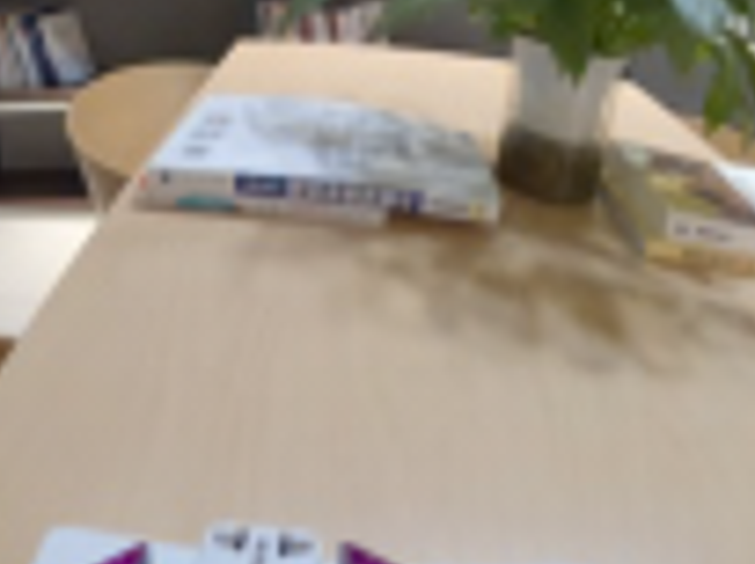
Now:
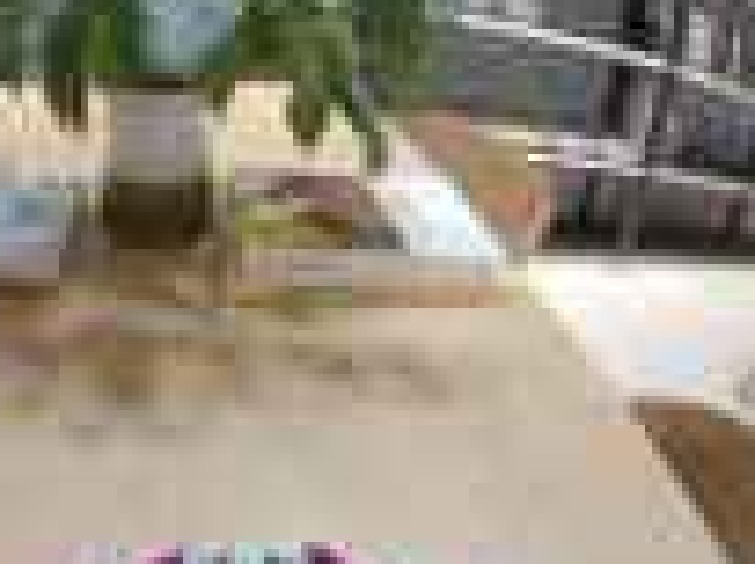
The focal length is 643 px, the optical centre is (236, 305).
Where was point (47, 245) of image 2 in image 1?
[485, 185]
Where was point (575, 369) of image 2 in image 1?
out of view
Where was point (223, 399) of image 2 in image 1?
[685, 344]
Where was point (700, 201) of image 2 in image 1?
out of view
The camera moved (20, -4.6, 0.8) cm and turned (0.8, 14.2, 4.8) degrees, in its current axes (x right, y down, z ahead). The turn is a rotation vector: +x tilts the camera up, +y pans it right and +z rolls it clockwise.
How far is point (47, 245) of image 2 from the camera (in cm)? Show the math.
Same point in image 1: (485, 185)
Lens distortion: too large to triangulate
Depth: about 46.2 cm
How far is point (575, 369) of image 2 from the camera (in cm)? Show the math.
Same point in image 1: out of view, so can't triangulate
Depth: about 41.7 cm
